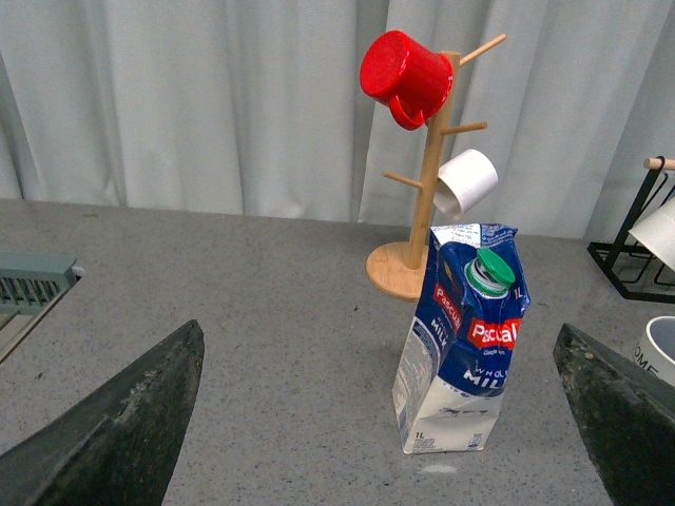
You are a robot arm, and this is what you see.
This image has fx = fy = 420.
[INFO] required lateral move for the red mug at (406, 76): Right.
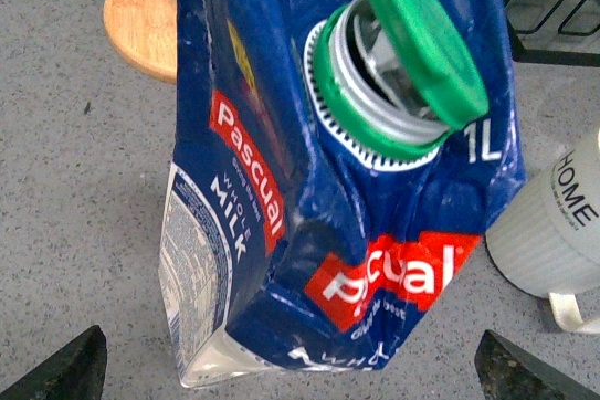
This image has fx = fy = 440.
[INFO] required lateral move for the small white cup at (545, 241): Right.
